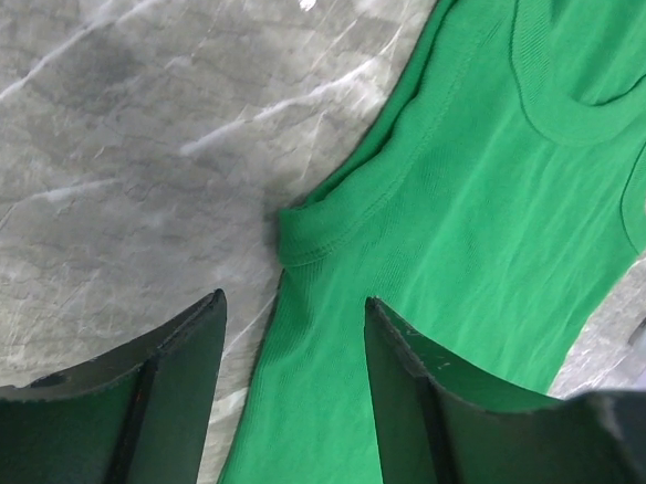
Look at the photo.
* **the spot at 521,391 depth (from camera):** 7.3 cm
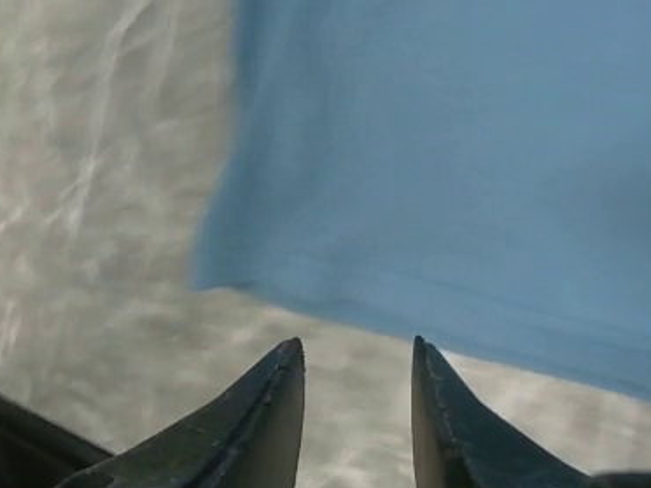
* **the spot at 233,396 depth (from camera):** 11.2 cm
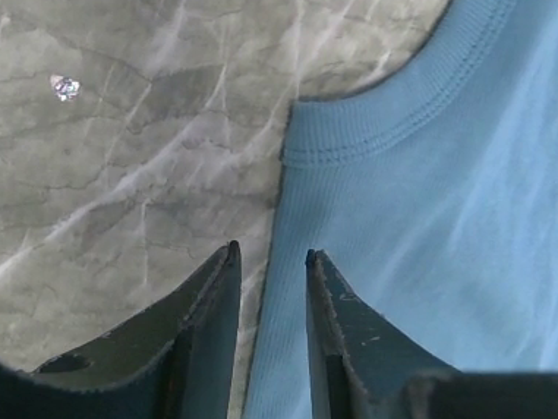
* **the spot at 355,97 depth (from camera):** 18.4 cm
